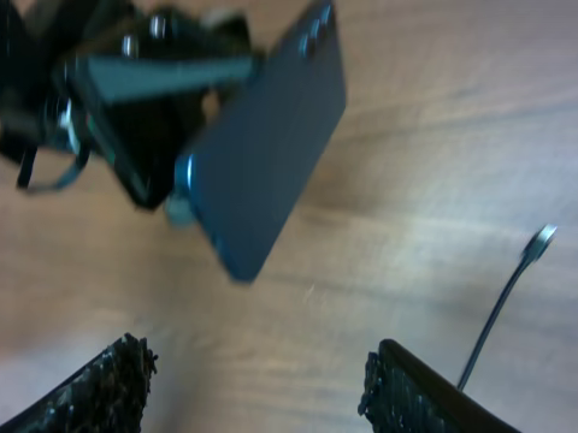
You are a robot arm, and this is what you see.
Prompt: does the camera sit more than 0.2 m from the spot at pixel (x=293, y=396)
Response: yes

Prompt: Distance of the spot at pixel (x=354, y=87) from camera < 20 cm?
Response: no

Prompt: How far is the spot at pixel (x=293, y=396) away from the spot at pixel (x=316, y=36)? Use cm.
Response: About 34.8 cm apart.

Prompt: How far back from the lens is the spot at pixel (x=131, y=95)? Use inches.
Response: It's roughly 7.0 in from the lens.

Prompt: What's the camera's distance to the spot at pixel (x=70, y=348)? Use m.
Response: The spot at pixel (x=70, y=348) sits about 0.566 m away.

